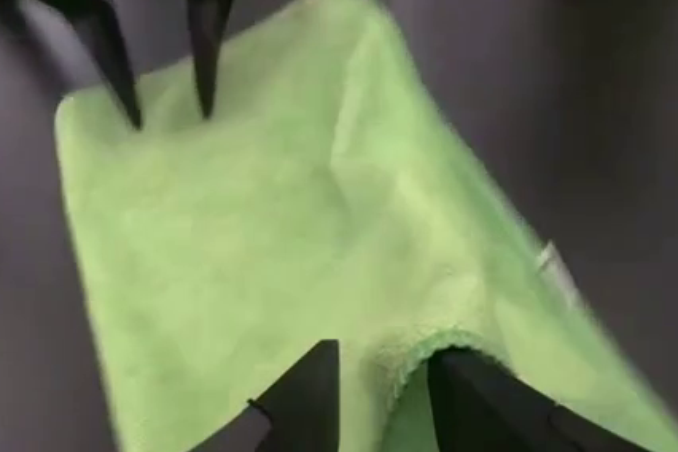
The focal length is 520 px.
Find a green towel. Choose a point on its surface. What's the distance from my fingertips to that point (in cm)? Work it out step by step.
Where the fingertips would meet: pixel (382, 359), depth ≈ 10.9 cm
Green towel: pixel (290, 223), depth ≈ 22.8 cm
Ahead = object depth − fingertip depth = 22.8 − 10.9 = 11.9 cm
Right of the fingertips ≈ -2.9 cm
Down from the fingertips ≈ -4.0 cm
Straight-line distance = √(ahead² + right² + down²) = √(11.9² + (-2.9)² + (-4.0)²) = 12.9 cm
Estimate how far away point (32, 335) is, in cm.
23.8
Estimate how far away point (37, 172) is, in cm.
29.8
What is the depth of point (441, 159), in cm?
22.9
